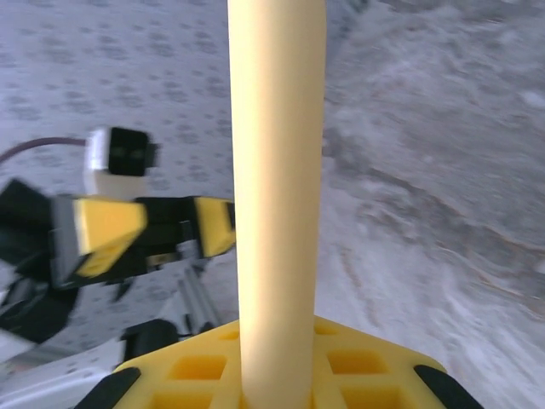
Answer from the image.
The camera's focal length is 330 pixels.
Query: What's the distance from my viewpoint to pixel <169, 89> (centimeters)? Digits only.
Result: 65.9
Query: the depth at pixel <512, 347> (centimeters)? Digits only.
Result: 25.8
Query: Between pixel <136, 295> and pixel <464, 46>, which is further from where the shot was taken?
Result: pixel <136, 295>
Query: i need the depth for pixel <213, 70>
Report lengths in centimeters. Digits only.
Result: 68.5
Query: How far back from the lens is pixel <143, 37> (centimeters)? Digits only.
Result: 61.5
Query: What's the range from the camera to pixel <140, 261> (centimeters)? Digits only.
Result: 28.0
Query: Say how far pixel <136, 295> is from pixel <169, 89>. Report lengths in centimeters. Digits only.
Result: 45.8
